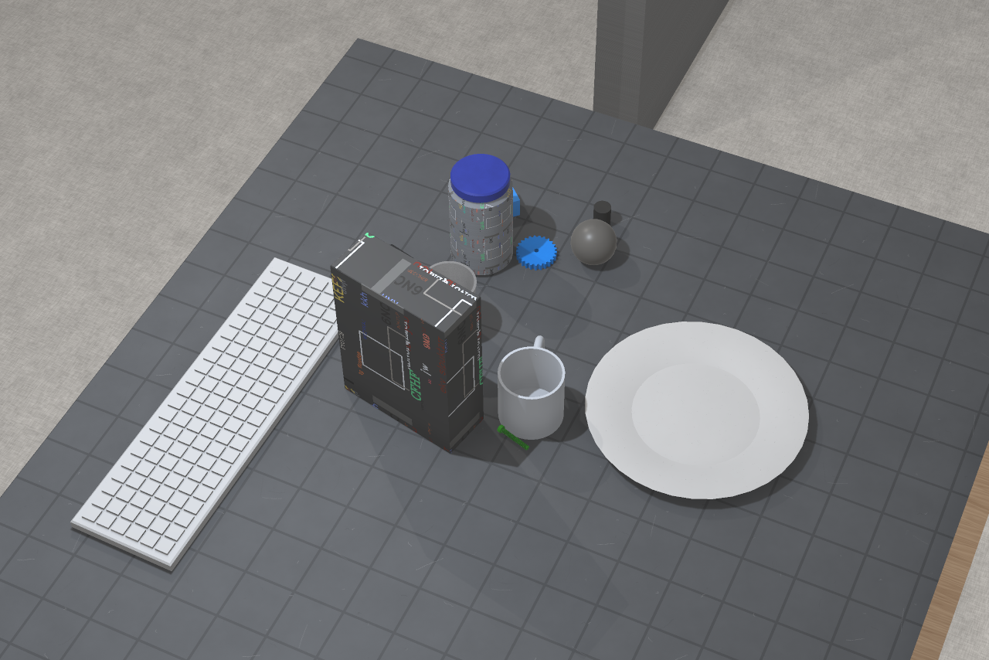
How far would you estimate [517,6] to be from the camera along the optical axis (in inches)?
141.14

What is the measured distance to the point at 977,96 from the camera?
3401mm

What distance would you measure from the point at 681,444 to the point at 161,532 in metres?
0.587

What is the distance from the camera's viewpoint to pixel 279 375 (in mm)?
2061

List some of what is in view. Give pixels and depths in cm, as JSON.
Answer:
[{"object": "plate", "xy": [697, 410], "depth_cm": 203.5}, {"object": "jar", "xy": [481, 213], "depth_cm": 208.5}]

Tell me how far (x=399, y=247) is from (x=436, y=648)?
0.570 meters

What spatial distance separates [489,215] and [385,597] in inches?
18.89

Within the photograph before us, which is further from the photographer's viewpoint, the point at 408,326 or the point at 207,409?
the point at 207,409

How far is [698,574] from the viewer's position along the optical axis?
189.9 centimetres

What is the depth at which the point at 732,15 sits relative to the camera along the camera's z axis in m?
3.562

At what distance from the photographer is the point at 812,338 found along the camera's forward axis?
82.98 inches

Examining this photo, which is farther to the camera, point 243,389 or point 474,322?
point 243,389

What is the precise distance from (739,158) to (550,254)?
12.04 inches

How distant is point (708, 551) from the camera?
6.290ft

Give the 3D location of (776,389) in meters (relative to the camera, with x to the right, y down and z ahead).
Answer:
(0.325, 0.068, 2.045)

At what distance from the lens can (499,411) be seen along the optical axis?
2.019 m

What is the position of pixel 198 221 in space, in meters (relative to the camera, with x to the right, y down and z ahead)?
(-0.537, -0.197, 3.209)
